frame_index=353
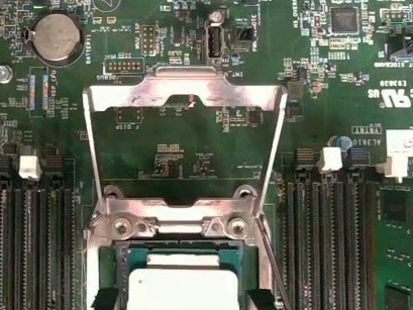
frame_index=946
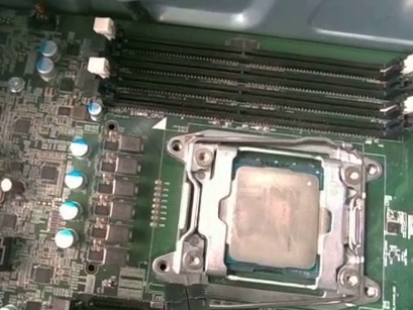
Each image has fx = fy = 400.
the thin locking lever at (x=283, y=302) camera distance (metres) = 0.183
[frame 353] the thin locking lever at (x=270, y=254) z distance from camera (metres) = 0.168
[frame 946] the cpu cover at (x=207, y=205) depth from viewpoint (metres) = 0.183
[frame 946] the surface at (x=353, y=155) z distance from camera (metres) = 0.198
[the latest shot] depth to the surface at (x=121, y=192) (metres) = 0.178
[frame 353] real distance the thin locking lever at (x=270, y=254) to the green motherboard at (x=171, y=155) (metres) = 0.057
